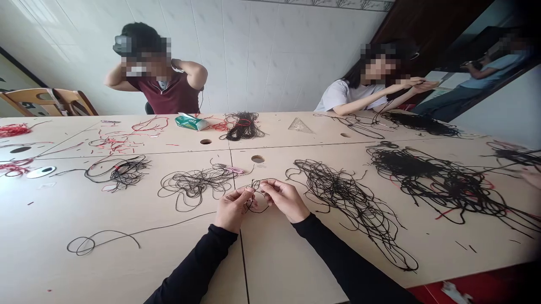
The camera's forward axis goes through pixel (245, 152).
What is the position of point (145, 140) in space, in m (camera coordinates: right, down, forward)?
(-0.460, -0.072, 0.613)

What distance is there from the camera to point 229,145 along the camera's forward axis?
58.3 cm

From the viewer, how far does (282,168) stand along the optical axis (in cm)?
46.8

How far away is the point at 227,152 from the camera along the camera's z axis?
540 millimetres

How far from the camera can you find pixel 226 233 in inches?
9.85

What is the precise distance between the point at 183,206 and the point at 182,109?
0.91 m

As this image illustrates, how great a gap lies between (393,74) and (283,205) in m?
1.24

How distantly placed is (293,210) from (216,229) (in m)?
0.15

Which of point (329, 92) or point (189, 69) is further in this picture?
point (329, 92)

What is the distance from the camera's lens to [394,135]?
70.5 cm

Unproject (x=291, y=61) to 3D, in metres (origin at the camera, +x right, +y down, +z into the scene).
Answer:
(0.502, -1.314, 1.443)

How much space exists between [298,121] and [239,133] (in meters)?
0.41

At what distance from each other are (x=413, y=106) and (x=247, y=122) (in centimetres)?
397.0

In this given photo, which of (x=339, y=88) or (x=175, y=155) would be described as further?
(x=339, y=88)

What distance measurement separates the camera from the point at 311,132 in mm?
712

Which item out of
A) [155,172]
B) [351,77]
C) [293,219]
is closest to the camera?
[293,219]

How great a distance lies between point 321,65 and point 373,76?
1.00 m

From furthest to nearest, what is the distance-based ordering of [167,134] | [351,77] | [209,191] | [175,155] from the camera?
1. [351,77]
2. [167,134]
3. [175,155]
4. [209,191]

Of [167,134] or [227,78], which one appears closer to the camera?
[167,134]

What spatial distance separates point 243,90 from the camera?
1711 mm

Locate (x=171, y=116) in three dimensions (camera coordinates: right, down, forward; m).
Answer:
(-0.471, -0.304, 0.854)

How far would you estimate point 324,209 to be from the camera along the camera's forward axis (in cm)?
34.3

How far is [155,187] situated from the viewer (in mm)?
393
